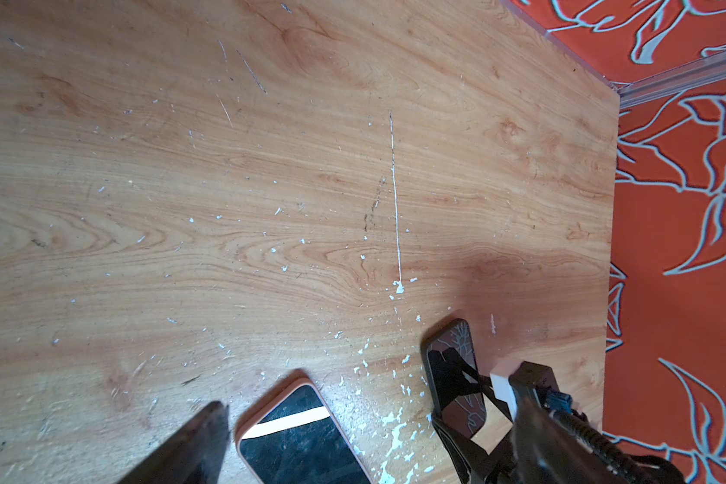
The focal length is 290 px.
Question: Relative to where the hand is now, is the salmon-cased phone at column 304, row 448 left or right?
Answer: left

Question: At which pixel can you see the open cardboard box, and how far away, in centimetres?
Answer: not found

